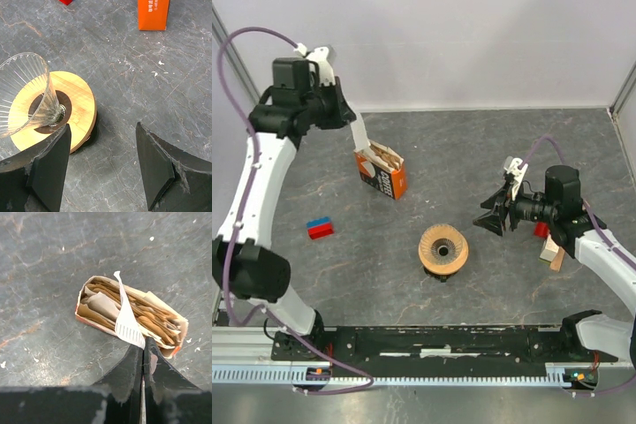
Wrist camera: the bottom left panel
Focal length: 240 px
For this image, determine the depth of the surface at (33, 285). 40.8 centimeters
The surface at (70, 232) is how far from the camera? 41.6 centimeters
How far from the camera would you say the surface at (9, 215) is? 40.5 centimeters
Work out whether the surface at (114, 412) or the surface at (58, 289) is the more distant one. the surface at (58, 289)
